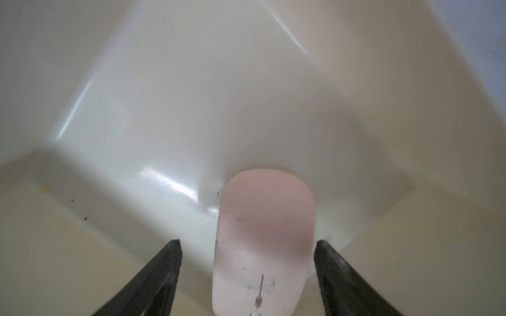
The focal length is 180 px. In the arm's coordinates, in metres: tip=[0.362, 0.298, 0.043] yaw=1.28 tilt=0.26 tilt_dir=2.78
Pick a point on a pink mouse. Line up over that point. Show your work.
Pink mouse: at (264, 233)
Going straight down, the gripper lands at: (248, 252)
Gap right in the image ≈ 0.009 m
Gap up in the image ≈ 0.008 m
Image right, in the arm's axes = (cos(yaw), sin(yaw)) = (cos(1.28), sin(1.28)) = (0.287, 0.958)
Image up, in the arm's axes = (-sin(yaw), cos(yaw)) = (-0.958, 0.287)
Move = gap right × image right + gap up × image up = 0.009 × (0.287, 0.958) + 0.008 × (-0.958, 0.287) = (-0.005, 0.011) m
Goal = tip + move = (0.362, 0.298) + (-0.005, 0.011) = (0.357, 0.309) m
Length of the move = √((-0.005)² + 0.011²) = 0.012 m
Lined up before moving (within 0.02 m)? 0.012 < 0.02, so yes
